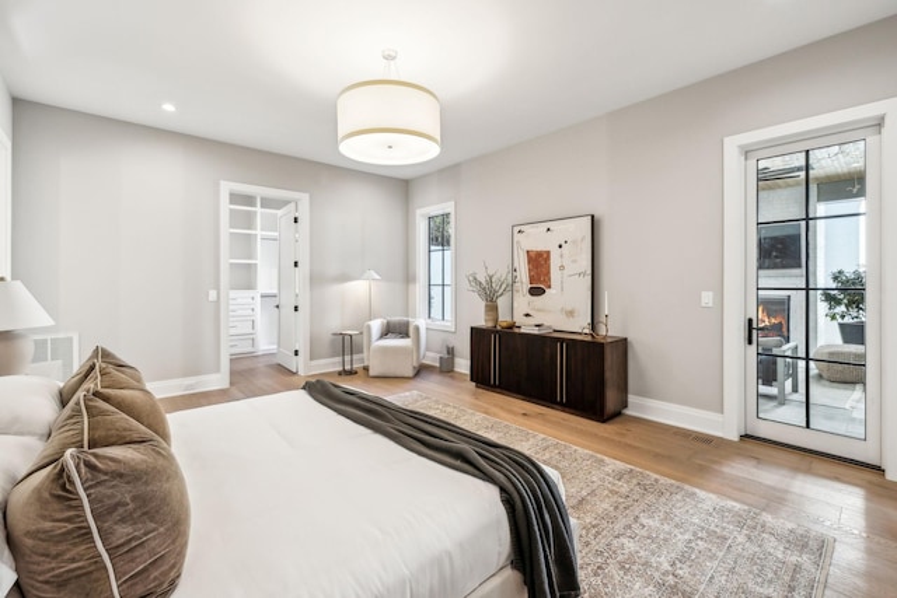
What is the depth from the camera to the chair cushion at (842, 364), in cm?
279.1
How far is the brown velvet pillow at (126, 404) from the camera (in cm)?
135.6
